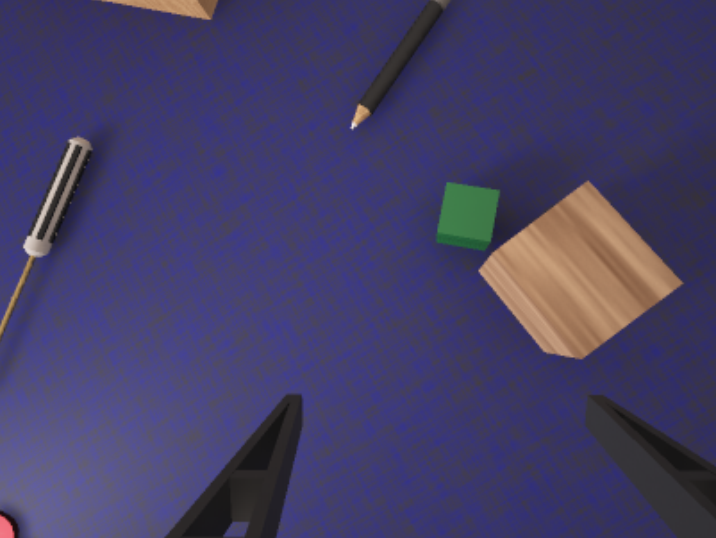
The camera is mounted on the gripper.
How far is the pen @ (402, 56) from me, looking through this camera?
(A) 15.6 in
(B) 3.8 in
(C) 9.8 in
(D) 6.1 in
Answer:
C
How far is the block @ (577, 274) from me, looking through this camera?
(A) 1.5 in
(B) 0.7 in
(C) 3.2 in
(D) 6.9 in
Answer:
D
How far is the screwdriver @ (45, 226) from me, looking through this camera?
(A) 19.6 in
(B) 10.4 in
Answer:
B
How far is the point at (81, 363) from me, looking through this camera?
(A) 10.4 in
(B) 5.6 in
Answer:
A
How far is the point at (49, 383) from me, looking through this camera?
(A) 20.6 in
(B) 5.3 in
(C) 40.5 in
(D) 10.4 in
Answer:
D
